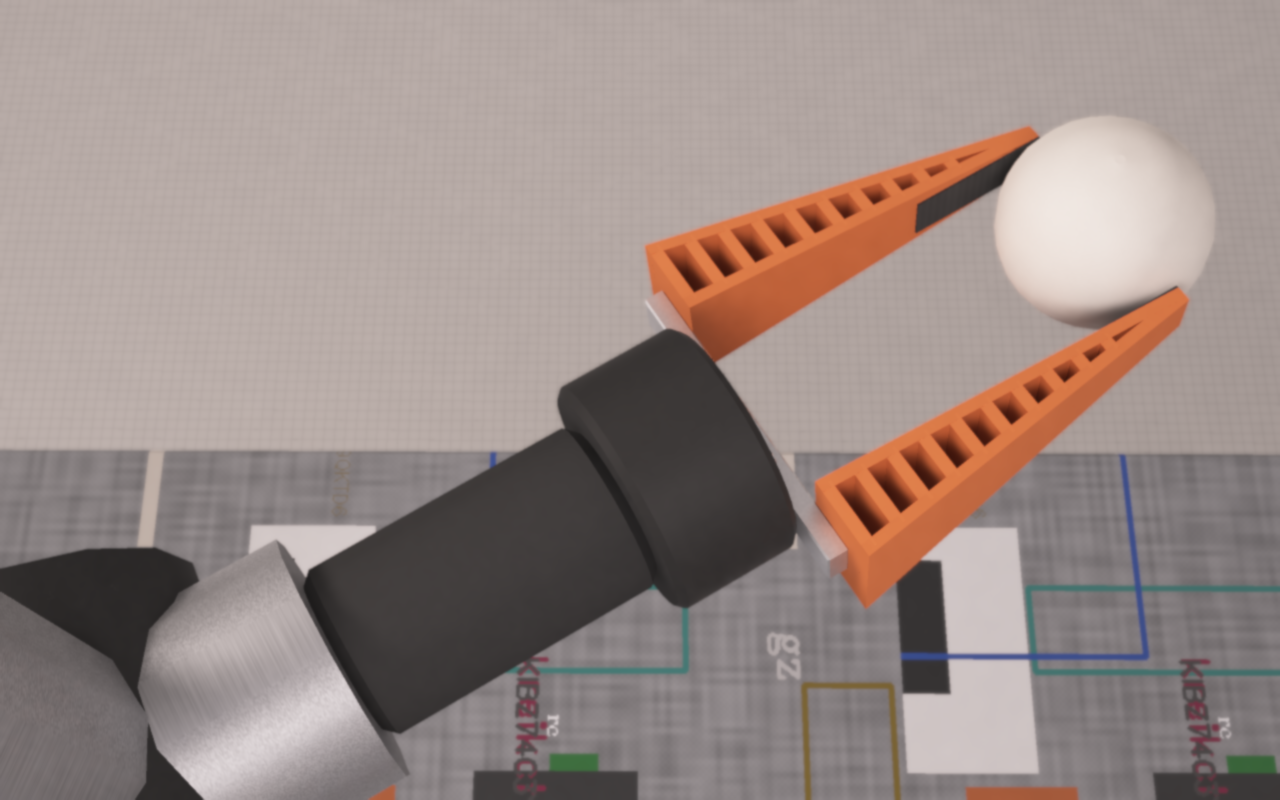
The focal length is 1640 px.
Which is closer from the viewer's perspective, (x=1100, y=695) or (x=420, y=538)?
(x=420, y=538)

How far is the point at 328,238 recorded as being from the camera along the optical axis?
1433mm

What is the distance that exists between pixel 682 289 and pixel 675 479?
60 mm

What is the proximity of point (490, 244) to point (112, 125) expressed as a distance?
365 millimetres

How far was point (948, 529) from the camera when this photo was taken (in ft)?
1.348

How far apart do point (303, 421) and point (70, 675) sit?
1046 millimetres

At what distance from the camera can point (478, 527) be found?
15.24 inches

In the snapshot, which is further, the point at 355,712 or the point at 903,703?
the point at 903,703

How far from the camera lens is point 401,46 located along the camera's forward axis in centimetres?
151.0

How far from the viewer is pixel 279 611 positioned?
0.371m

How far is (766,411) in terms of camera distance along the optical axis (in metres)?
1.372

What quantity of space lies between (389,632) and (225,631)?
0.121 feet

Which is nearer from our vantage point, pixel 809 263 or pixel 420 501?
pixel 809 263

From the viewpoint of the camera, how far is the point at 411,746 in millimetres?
649

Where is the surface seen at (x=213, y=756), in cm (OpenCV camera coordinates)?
(-9.4, 7.9, 36.2)

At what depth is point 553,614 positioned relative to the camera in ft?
1.280

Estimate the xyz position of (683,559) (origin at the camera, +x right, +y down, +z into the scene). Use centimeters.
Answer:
(1.0, 3.8, 38.7)
